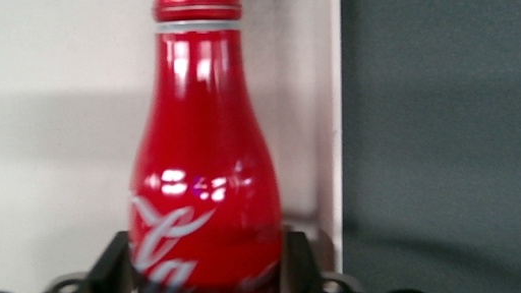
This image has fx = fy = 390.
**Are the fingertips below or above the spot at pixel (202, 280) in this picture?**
The fingertips appear above the spot at pixel (202, 280) in the picture.

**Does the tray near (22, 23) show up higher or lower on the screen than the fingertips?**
In the picture, the tray near (22, 23) appears higher than the fingertips.

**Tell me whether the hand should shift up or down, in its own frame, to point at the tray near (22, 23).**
The gripper should go up.

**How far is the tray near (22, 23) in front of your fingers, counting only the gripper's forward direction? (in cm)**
That'd be 4.2 centimeters.

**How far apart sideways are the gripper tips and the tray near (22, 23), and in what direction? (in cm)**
Estimate: 8.9 centimeters left.

